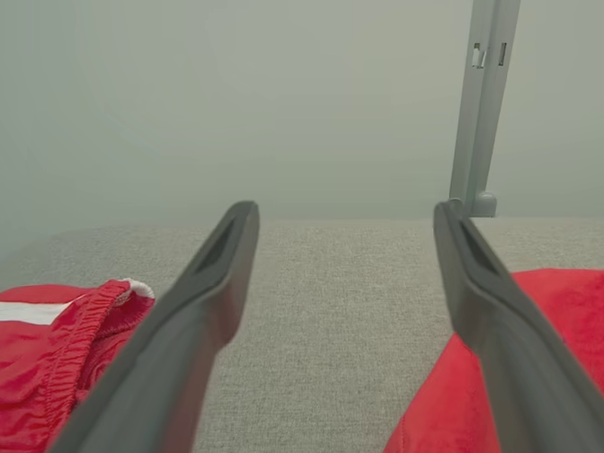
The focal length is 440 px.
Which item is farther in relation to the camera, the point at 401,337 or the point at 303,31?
the point at 303,31

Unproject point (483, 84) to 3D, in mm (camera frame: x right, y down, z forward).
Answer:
(287, -224, 662)

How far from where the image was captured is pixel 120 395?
0.214 ft

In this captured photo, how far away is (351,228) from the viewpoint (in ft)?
1.467

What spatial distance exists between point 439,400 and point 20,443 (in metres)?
0.214

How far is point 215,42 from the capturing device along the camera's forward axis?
2.104 feet

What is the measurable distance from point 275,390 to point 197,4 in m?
0.554

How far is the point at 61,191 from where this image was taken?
78.4 cm

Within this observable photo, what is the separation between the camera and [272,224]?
46.2cm

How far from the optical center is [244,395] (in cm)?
27.5

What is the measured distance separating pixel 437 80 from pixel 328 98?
0.560 feet

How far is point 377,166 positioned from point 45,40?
0.544 metres

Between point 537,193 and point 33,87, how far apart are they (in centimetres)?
85.5

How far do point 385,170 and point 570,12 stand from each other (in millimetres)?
365

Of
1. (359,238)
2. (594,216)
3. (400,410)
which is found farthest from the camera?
(594,216)

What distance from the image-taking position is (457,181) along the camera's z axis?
74.3 centimetres

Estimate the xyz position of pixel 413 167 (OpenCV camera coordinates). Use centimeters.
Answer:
(18.8, -10.0, 72.9)

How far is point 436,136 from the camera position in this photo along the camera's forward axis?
700mm

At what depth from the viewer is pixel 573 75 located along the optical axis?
0.647 m

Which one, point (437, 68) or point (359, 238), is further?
point (437, 68)

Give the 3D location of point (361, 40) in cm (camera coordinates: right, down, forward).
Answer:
(8.9, -27.6, 62.9)

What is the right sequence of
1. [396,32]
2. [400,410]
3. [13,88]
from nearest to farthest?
1. [400,410]
2. [396,32]
3. [13,88]

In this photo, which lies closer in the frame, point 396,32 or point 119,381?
point 119,381
